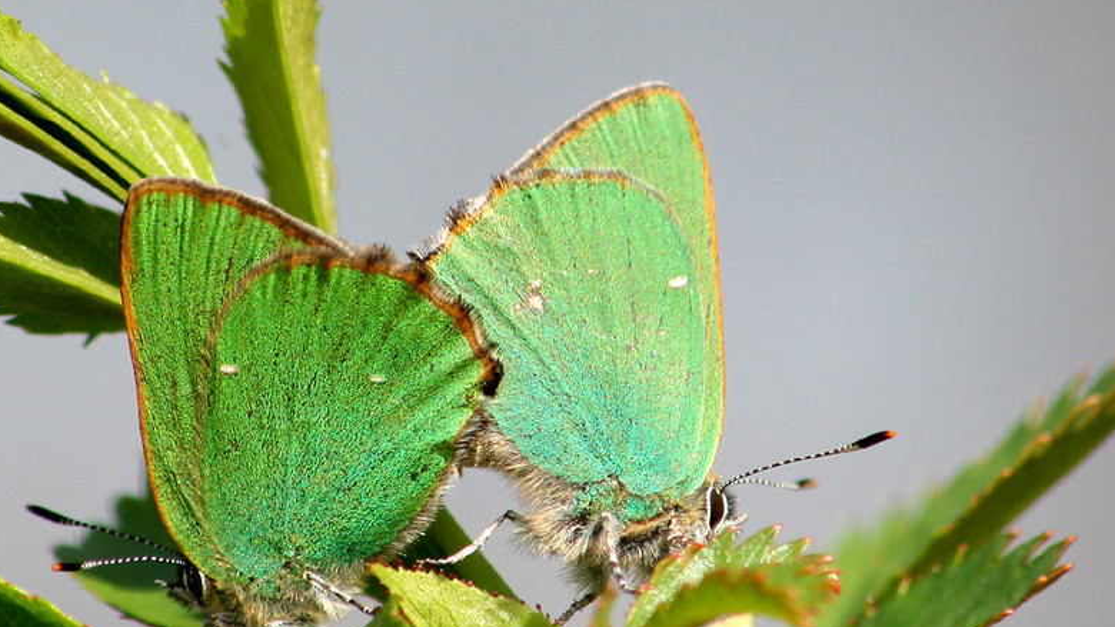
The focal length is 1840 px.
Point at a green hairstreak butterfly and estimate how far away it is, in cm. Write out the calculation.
Pixel: (602, 337)
Endpoints: (593, 106), (623, 586)
Apparent size = √((623 − 593)² + (586 − 106)²) = 481 px
Actual size ≈ 1.7 cm
Depth = focal length × actual size ÷ apparent size = 1840 × 1.7 ÷ 481 = 6.5 cm
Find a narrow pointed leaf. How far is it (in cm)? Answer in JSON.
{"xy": [30, 112], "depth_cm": 5.5}
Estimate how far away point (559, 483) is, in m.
0.066
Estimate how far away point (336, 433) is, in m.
0.060
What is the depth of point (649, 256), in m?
0.068
